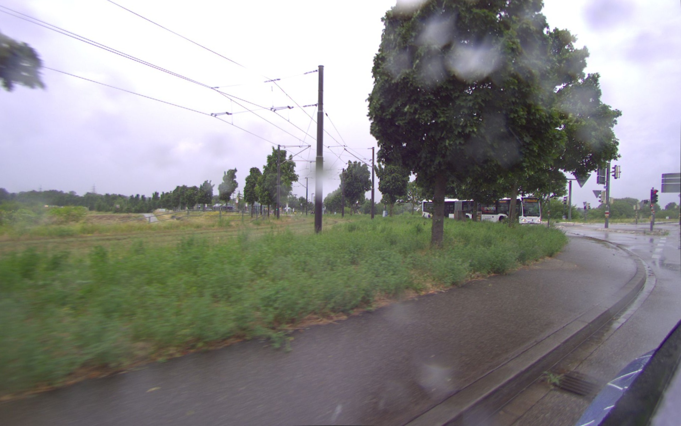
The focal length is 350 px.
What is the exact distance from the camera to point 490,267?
684cm

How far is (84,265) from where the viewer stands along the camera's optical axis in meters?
5.86

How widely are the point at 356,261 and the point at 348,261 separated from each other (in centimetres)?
32

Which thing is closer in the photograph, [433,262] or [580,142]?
[433,262]

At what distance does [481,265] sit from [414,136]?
336cm

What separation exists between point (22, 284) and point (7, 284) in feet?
1.25

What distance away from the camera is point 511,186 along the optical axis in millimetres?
18705

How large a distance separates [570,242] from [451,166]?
8.42m

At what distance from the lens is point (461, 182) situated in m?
9.98

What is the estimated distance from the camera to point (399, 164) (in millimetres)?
9214

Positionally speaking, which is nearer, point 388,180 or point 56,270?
point 56,270

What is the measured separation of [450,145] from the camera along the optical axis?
7733mm

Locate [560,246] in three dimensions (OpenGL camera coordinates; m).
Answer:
(6.90, -1.11, -10.82)

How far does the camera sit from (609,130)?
15722 mm

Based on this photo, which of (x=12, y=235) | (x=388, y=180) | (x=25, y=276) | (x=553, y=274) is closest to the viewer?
(x=25, y=276)

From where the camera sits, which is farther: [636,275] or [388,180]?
[388,180]

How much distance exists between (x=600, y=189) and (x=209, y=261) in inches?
1541

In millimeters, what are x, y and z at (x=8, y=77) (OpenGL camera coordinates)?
(-3341, 1286, -3590)

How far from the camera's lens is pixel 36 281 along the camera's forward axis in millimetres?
4860

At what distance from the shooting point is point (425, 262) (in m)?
7.27

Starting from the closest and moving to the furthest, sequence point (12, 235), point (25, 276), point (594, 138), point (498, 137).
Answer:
point (25, 276)
point (498, 137)
point (12, 235)
point (594, 138)

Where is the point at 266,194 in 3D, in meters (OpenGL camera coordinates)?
(-8.07, 1.66, -40.96)

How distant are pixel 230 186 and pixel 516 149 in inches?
2720
